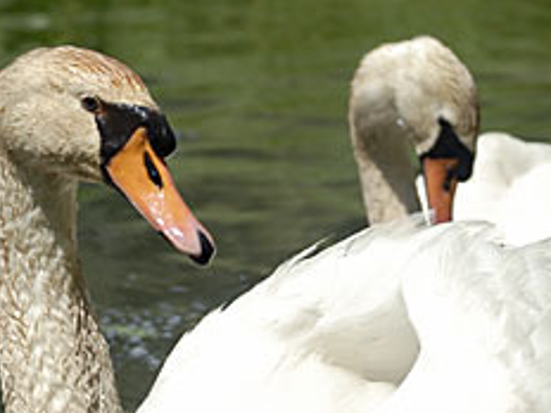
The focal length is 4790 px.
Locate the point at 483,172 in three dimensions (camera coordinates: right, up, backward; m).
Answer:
(0.76, 0.13, -17.51)

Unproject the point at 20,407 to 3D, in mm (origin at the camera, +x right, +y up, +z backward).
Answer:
(-553, -435, -10393)

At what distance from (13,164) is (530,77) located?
62.0 feet

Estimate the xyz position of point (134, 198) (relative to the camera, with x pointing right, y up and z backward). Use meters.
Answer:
(-0.28, 0.02, -9.35)

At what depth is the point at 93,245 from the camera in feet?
66.7

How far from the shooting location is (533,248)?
37.4ft

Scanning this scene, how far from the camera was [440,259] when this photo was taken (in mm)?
11142

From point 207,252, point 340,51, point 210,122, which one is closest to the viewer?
point 207,252

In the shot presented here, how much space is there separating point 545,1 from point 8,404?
2652 cm

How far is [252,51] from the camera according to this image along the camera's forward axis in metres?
31.5

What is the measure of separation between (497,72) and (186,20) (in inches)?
243

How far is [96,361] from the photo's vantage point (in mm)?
10335

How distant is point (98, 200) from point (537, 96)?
5.56 meters

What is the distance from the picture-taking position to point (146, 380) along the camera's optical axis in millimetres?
16453

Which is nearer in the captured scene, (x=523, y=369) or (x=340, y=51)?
(x=523, y=369)

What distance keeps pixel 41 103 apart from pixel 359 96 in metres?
6.19

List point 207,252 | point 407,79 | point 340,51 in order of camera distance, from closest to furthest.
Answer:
1. point 207,252
2. point 407,79
3. point 340,51

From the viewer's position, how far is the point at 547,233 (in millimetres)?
15895

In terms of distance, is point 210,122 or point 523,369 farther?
point 210,122

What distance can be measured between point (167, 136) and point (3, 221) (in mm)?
714

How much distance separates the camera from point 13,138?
32.1 feet

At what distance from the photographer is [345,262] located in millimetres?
11634

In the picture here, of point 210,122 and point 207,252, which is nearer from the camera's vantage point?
point 207,252
